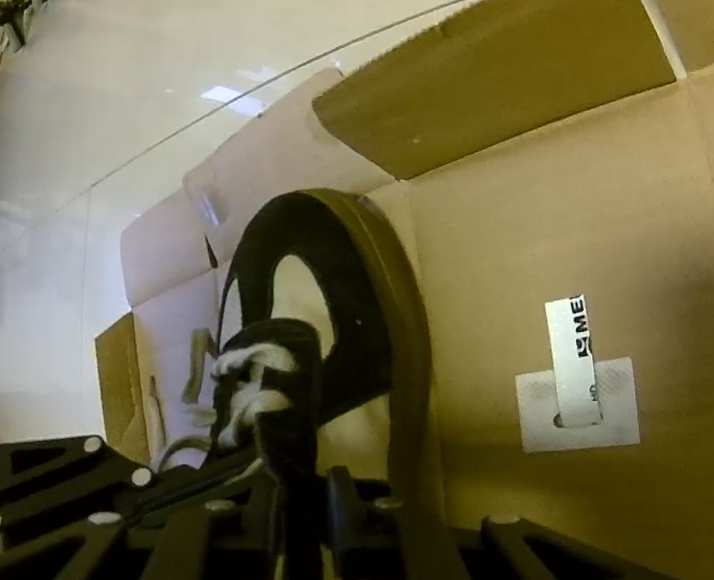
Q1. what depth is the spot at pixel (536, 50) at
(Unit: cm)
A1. Approximately 15 centimetres.

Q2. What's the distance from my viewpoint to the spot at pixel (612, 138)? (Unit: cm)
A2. Approximately 17 centimetres.

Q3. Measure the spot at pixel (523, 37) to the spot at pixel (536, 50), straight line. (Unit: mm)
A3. Approximately 7 millimetres.

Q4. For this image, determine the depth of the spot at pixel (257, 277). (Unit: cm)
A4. Approximately 22 centimetres.

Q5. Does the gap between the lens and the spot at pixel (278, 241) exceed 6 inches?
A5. Yes.

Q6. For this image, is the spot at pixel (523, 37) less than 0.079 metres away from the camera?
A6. No.

